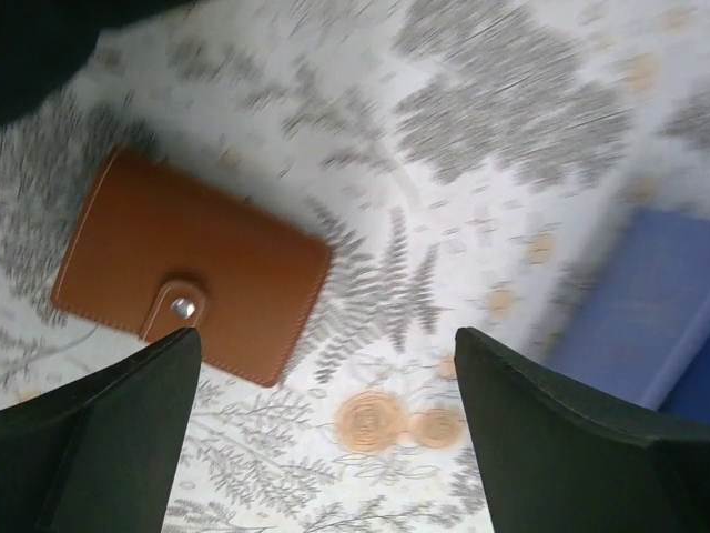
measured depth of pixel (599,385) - 23.1 cm.
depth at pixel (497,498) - 11.3 cm.
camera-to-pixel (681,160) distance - 25.4 cm.
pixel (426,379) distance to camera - 26.4 cm.
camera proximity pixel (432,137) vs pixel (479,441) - Pixel (479,441).
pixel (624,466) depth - 6.5 cm.
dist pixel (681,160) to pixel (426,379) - 17.6 cm.
